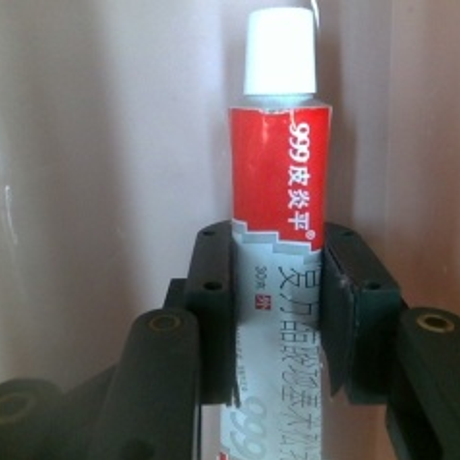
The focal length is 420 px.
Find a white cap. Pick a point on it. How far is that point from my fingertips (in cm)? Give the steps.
Where the fingertips would meet: at (270, 256), depth ≈ 11.2 cm
White cap: at (279, 53), depth ≈ 7.4 cm
Ahead = object depth - fingertip depth = 7.4 - 11.2 = -3.8 cm
Right of the fingertips ≈ -0.1 cm
Down from the fingertips ≈ -3.8 cm
Total distance = sqrt(ahead^2 + right^2 + down^2) = sqrt((-3.8)^2 + (-0.1)^2 + (-3.8)^2) = 5.4 cm
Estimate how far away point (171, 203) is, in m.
0.108
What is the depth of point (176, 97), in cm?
10.0
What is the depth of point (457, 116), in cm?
10.5
